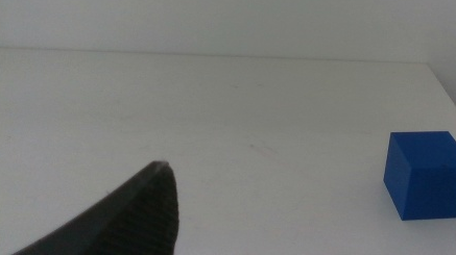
fingertips to the blue cube under 43 centimeters?
yes
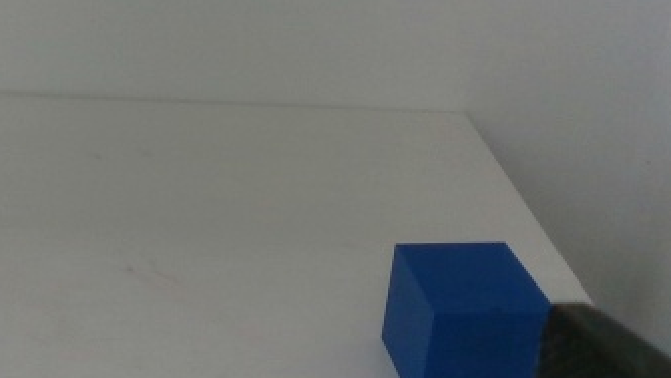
fingertips to the blue cube under 64 centimeters?
yes
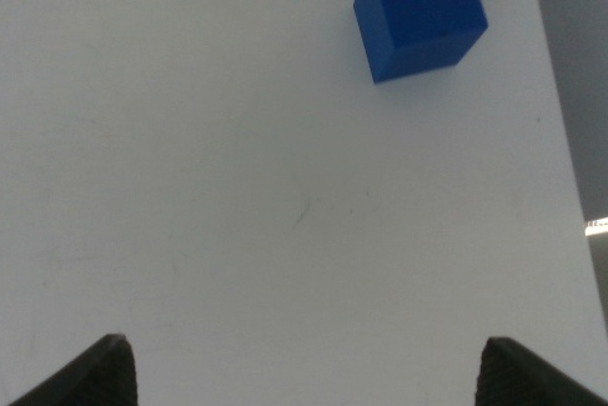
fingertips to the blue cube at <418, 30> under 14 centimeters?
no
